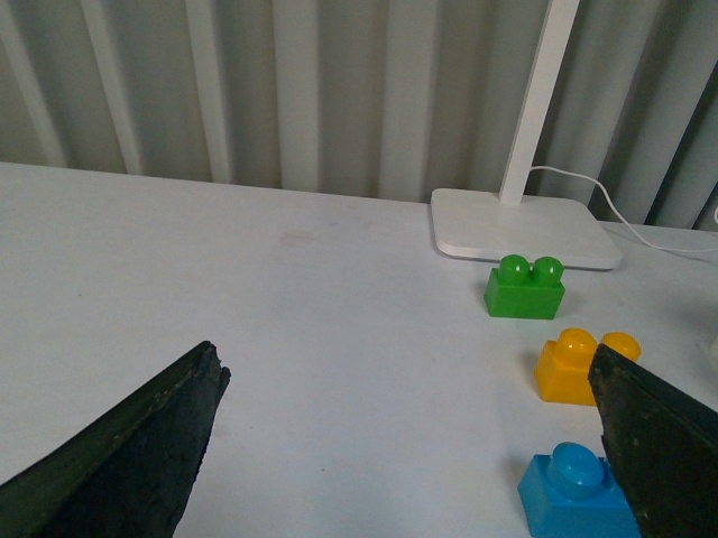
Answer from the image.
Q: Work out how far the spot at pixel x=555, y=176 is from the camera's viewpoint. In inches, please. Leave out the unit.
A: 25.0
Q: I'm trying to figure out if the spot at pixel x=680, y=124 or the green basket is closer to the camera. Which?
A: Can't see any green basket
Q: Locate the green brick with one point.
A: x=525, y=288
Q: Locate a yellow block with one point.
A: x=572, y=368
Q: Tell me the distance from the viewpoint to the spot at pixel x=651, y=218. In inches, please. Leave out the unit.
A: 25.9
